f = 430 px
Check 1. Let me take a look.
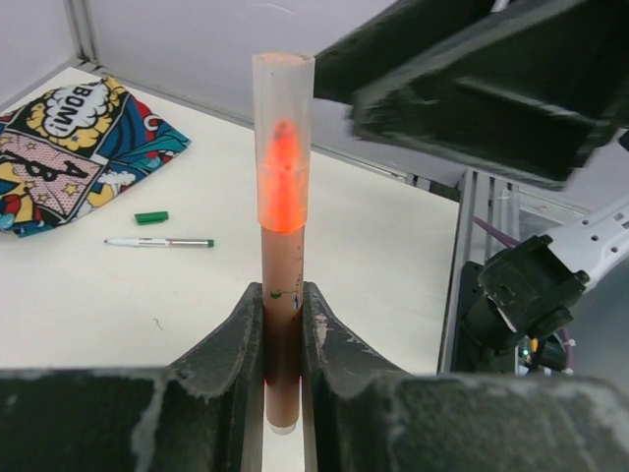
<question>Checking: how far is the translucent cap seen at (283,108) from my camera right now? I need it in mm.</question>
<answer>85</answer>
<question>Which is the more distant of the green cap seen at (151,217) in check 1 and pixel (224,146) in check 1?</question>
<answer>pixel (224,146) in check 1</answer>
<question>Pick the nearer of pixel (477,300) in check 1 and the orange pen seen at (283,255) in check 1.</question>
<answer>orange pen seen at (283,255) in check 1</answer>
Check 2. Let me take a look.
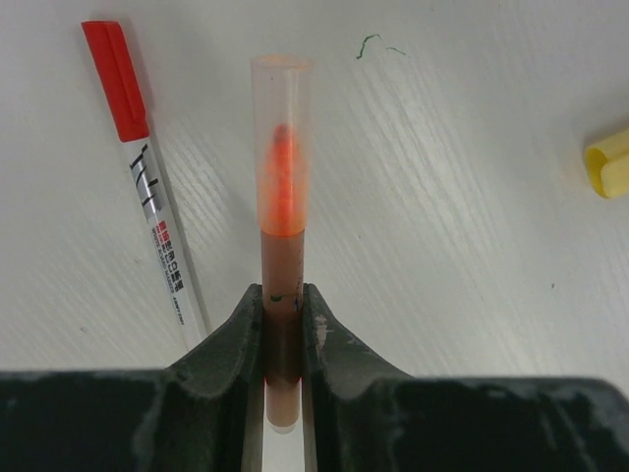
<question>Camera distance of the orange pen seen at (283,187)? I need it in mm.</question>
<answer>96</answer>
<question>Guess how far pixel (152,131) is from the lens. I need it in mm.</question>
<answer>158</answer>
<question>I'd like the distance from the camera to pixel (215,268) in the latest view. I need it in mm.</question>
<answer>179</answer>
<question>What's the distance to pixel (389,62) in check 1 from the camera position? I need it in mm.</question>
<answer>176</answer>
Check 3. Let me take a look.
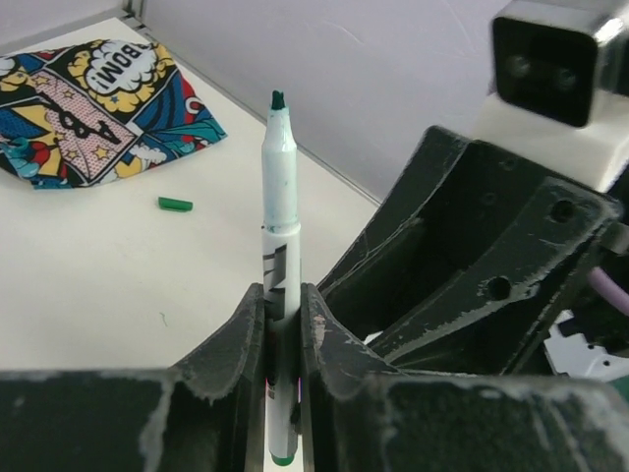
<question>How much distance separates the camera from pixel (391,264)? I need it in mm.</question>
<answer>175</answer>
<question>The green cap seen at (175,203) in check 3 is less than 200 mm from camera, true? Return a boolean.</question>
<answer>False</answer>
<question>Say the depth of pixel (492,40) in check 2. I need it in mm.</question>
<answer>159</answer>
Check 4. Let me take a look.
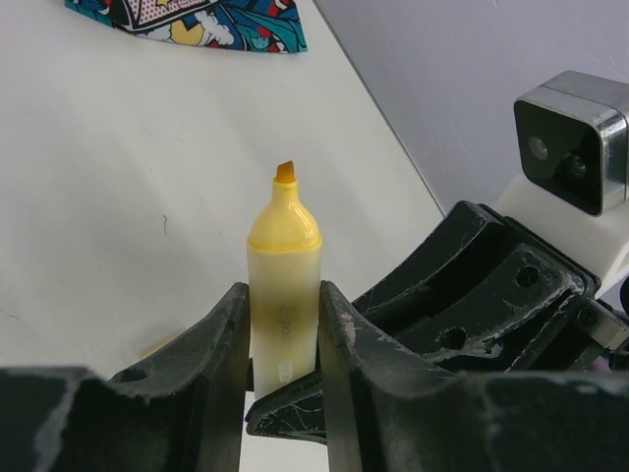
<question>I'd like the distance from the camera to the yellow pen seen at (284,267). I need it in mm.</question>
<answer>132</answer>
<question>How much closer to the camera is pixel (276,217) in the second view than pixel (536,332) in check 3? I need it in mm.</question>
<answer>57</answer>
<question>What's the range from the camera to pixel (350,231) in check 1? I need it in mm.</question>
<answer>593</answer>
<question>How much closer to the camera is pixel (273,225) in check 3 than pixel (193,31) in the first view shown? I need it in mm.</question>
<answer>588</answer>
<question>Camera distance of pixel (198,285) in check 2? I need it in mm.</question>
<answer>181</answer>
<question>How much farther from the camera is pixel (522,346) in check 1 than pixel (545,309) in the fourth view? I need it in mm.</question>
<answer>372</answer>
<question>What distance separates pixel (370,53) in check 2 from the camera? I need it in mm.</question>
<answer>157</answer>
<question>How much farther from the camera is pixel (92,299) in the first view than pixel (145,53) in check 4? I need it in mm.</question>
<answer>72</answer>
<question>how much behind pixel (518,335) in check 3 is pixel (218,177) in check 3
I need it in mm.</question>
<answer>423</answer>
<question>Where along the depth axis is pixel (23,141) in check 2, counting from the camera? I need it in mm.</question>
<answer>153</answer>
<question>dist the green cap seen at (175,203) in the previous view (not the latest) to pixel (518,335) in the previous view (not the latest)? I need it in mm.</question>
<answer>438</answer>
